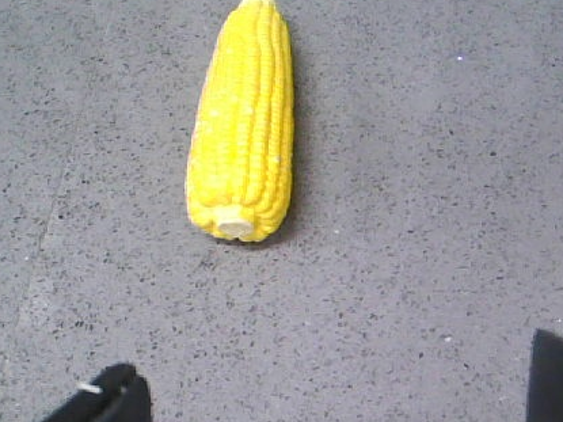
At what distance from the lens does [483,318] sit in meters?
0.31

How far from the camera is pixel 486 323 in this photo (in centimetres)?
30.5

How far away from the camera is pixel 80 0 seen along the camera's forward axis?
0.47 metres

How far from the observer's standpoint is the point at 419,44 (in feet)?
1.41

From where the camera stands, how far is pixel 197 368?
0.30m

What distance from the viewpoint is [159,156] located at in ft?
1.25

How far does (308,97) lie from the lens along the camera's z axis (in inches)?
15.89

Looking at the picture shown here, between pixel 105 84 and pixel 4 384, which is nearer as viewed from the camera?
pixel 4 384

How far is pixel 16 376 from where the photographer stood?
30.4 centimetres

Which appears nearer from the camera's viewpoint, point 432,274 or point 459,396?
point 459,396

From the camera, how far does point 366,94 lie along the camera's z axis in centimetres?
40.2

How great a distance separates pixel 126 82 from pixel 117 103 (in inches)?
0.75

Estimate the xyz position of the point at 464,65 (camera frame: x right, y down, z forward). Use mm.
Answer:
(115, -91, 414)

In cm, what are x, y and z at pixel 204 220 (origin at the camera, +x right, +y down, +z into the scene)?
(-3.7, 0.5, 32.2)

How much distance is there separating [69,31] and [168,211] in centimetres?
16.9

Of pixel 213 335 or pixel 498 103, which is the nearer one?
pixel 213 335

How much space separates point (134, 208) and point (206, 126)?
0.199 feet

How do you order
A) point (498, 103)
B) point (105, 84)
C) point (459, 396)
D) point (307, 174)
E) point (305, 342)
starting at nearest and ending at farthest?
point (459, 396), point (305, 342), point (307, 174), point (498, 103), point (105, 84)

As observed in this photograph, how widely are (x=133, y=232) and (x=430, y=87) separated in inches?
7.68

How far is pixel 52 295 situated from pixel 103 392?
24.3 cm

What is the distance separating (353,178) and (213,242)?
8.3 cm

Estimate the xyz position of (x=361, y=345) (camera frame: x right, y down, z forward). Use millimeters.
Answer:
(37, 61, 302)

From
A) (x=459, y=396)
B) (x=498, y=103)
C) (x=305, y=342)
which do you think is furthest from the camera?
(x=498, y=103)
